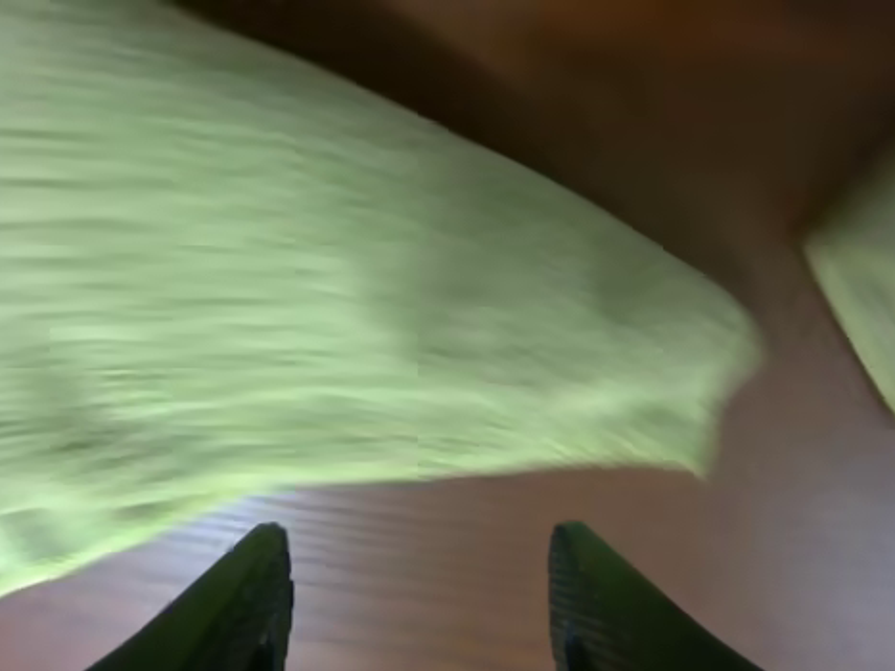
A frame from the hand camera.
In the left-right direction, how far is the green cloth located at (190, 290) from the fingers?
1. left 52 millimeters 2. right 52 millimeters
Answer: 1
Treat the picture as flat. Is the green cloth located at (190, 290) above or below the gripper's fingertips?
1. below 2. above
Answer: 2
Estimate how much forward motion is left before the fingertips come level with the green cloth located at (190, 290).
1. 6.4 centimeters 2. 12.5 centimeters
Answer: 1
